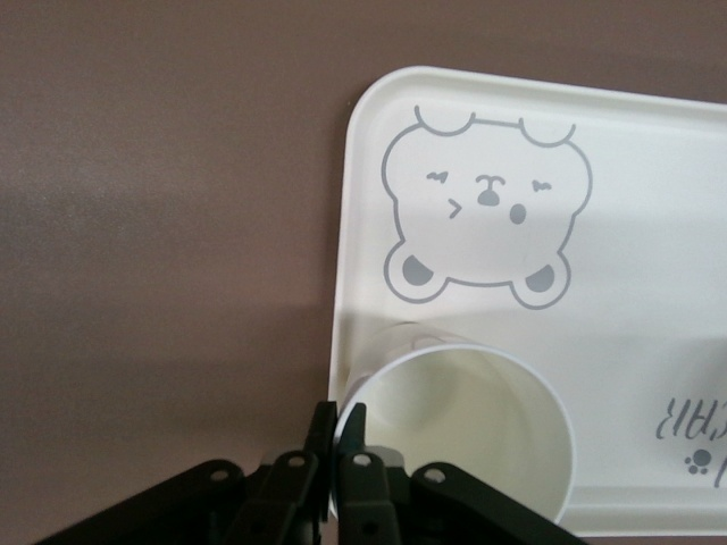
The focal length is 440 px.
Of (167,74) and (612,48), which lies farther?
(612,48)

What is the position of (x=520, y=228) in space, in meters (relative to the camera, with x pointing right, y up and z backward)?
(0.074, 0.023, -0.211)

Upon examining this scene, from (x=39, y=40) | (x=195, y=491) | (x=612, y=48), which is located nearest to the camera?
(x=195, y=491)

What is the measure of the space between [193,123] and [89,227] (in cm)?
6.5

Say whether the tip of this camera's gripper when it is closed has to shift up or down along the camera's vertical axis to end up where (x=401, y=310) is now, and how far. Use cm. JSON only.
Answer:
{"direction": "up", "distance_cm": 4.7}

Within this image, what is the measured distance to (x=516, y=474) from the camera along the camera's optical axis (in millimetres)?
184

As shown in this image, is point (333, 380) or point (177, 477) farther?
point (333, 380)

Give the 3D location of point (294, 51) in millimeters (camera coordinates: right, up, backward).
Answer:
(-32, 99, -192)

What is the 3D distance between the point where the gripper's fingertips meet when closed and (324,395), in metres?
0.050

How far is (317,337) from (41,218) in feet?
0.429

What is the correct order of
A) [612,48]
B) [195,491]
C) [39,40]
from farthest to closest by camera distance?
[612,48], [39,40], [195,491]

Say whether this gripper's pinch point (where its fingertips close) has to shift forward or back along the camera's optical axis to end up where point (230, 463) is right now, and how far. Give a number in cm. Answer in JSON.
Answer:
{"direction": "back", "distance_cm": 4.6}

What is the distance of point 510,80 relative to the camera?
196 millimetres

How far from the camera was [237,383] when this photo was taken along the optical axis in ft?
0.681

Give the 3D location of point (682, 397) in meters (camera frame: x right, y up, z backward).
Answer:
(0.169, -0.065, -0.234)

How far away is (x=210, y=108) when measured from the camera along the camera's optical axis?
191mm

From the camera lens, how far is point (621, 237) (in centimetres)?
21.8

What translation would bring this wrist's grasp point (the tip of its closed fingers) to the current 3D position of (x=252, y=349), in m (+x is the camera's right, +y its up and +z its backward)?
(-0.043, 0.029, -0.042)

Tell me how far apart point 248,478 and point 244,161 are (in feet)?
0.433

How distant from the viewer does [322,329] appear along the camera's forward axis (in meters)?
0.209

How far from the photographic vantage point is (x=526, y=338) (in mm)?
219

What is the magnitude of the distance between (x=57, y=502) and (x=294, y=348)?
0.436 feet

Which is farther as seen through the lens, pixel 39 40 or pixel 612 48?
pixel 612 48

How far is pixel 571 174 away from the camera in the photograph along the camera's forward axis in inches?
8.29

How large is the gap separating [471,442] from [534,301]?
0.075 metres

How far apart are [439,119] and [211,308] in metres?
0.135

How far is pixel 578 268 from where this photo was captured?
217 mm
